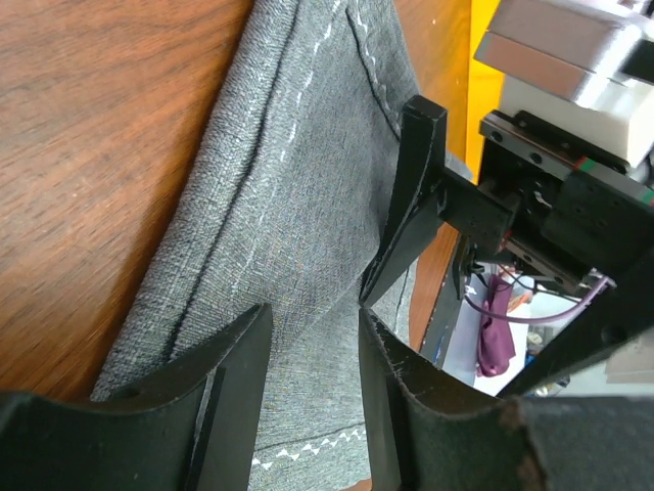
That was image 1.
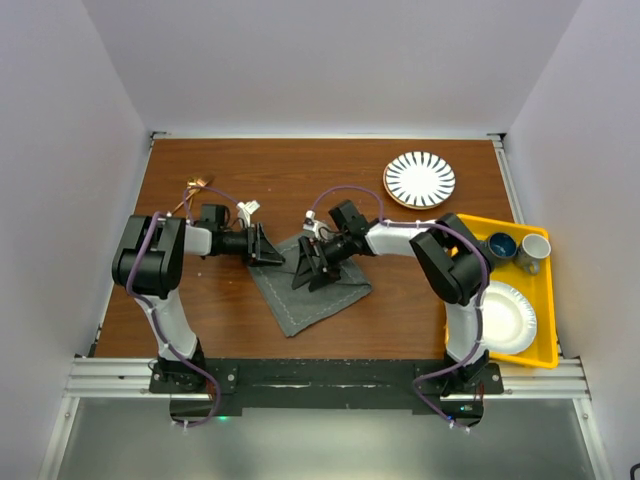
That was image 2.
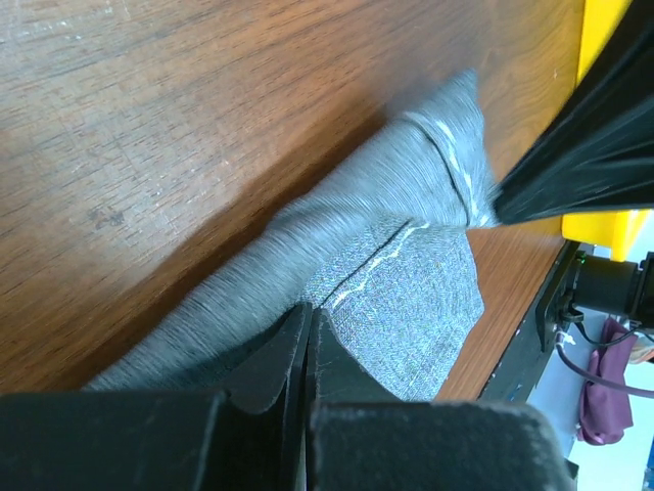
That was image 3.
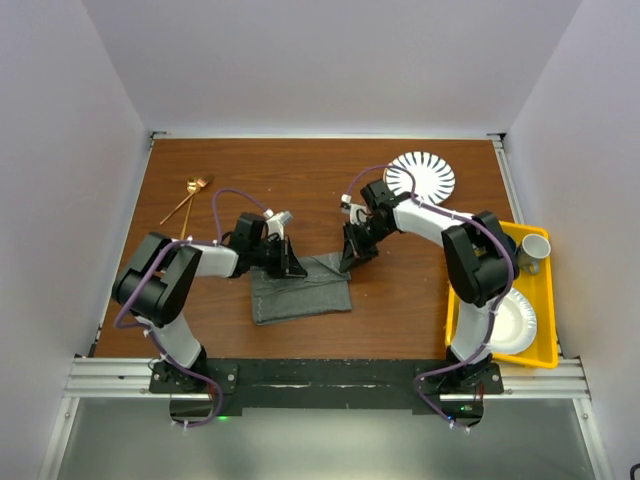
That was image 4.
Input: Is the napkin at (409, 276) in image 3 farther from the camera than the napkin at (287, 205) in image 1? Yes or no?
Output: Yes.
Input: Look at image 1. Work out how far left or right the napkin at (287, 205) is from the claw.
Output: 9 mm left.
